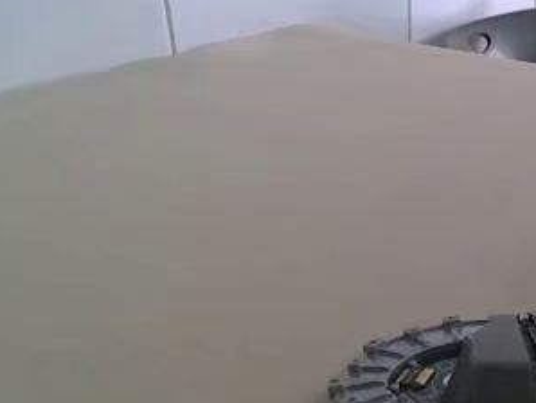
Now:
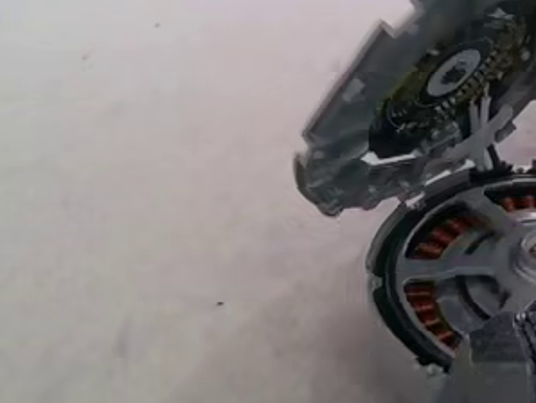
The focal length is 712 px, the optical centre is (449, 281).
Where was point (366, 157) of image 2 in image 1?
out of view
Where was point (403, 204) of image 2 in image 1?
out of view
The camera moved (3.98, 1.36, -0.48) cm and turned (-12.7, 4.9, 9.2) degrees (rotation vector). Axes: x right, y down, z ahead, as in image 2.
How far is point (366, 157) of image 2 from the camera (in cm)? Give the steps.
Match in image 1: out of view, so can't triangulate
Depth by eye: about 16.7 cm
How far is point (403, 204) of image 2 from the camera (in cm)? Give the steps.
Match in image 1: out of view, so can't triangulate
Depth by eye: about 20.3 cm
